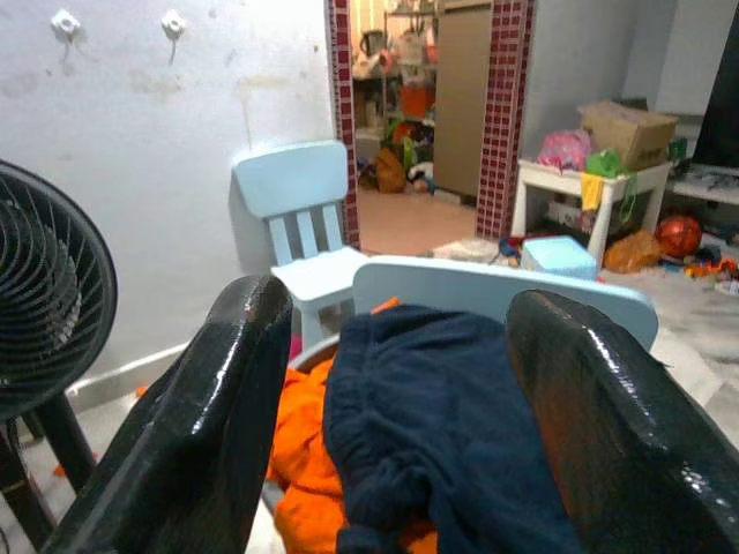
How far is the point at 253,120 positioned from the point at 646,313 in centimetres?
117.2

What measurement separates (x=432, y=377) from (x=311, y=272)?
3.370 ft

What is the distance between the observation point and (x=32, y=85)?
1043 mm

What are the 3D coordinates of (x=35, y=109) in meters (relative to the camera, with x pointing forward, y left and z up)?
(1.056, 0.769, 0.383)

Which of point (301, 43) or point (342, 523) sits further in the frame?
point (301, 43)

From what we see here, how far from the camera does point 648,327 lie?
533 mm

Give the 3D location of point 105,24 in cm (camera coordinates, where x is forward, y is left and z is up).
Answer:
(109.1, 62.9, 59.5)

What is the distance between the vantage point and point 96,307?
49.2 cm

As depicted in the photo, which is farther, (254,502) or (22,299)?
(22,299)

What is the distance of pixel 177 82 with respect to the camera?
47.76 inches

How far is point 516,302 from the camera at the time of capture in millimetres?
102

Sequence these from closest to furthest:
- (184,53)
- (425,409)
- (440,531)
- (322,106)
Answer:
(440,531) < (425,409) < (184,53) < (322,106)

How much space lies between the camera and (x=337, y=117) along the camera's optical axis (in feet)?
4.934

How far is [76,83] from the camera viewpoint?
108.9 centimetres

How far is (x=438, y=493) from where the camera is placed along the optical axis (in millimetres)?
300

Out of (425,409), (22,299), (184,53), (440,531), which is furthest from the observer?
(184,53)

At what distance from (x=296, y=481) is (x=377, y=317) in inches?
9.09

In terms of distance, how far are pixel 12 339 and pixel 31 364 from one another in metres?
0.030

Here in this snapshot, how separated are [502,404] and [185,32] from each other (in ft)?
4.072

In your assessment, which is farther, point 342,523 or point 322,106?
point 322,106

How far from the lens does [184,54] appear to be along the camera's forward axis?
47.50 inches

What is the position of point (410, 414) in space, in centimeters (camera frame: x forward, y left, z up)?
(37.9, -3.1, -11.3)

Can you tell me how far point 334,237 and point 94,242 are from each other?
1094 millimetres
